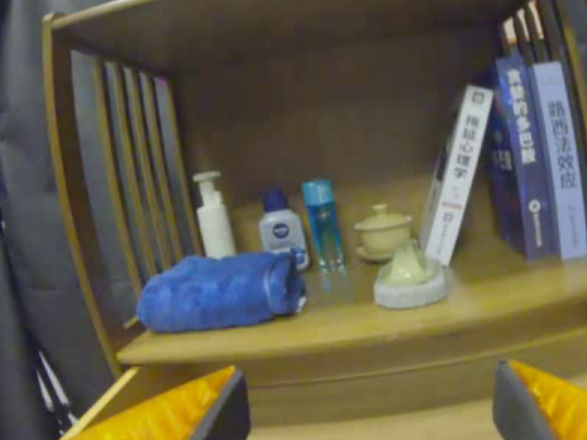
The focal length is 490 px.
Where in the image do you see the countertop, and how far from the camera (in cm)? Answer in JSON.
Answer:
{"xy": [501, 296], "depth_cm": 43.5}

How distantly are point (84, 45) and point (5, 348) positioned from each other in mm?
582

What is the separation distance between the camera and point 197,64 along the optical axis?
0.691m

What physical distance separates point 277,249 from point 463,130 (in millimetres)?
320

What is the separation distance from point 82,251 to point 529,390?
417mm

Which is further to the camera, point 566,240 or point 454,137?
point 454,137

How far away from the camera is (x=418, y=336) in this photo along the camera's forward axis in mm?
405

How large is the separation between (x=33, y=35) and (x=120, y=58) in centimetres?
37.5

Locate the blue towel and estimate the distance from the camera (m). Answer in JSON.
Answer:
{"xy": [218, 294], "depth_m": 0.485}

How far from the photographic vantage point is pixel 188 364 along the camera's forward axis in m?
0.499

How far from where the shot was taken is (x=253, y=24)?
1.744ft

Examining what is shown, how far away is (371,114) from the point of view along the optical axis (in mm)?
717

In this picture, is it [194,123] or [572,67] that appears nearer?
[572,67]

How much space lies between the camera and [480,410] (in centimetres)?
41.6

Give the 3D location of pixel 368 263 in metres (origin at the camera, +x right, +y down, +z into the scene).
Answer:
(0.102, 0.070, 0.671)

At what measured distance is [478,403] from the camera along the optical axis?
429mm

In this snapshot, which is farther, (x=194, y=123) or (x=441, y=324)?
(x=194, y=123)

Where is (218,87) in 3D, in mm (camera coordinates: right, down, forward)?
(-123, -237, 743)

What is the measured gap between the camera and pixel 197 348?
0.445 metres
